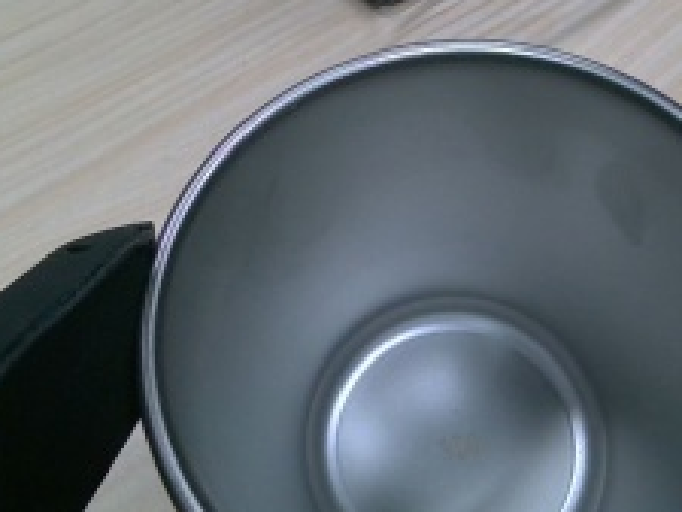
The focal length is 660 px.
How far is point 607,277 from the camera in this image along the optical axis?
98mm

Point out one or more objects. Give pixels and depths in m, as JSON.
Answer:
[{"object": "steel cup", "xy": [477, 322], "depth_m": 0.114}]

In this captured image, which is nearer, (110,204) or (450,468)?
(450,468)

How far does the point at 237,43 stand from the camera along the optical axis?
247 mm

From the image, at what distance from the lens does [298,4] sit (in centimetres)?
25.2

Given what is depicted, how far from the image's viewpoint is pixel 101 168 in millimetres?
229

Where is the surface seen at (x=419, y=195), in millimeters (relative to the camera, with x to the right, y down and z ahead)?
(13, -10, 102)

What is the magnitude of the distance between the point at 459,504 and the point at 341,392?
2.6 cm

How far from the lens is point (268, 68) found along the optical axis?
0.787ft

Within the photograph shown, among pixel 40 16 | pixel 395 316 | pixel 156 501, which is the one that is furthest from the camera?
pixel 40 16

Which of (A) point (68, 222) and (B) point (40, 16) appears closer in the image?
(A) point (68, 222)

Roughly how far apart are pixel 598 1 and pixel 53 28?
0.695 ft

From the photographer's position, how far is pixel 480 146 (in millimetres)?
97

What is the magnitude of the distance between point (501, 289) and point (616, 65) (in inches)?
5.84

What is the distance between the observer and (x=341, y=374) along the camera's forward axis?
0.113 m

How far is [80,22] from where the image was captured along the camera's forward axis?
0.865ft

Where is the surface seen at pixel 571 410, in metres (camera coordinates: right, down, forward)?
(0.038, 0.025, 0.106)

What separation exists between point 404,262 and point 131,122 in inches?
6.29
